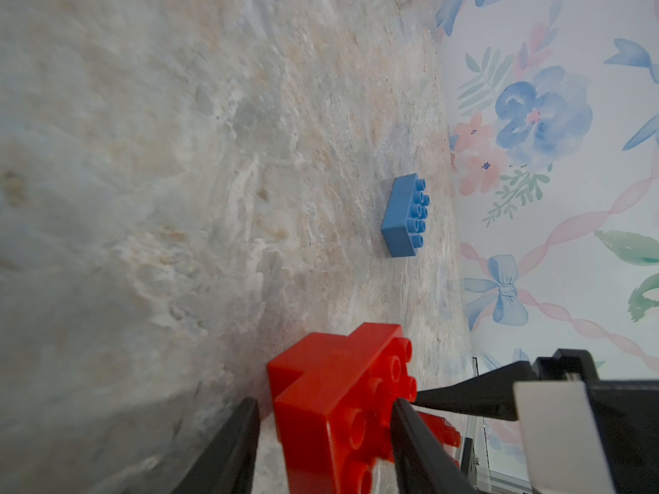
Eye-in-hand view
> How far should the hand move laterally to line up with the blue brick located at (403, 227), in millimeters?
Approximately 58 millimeters right.
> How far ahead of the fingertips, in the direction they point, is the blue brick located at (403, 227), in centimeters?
13 centimeters in the pointing direction.
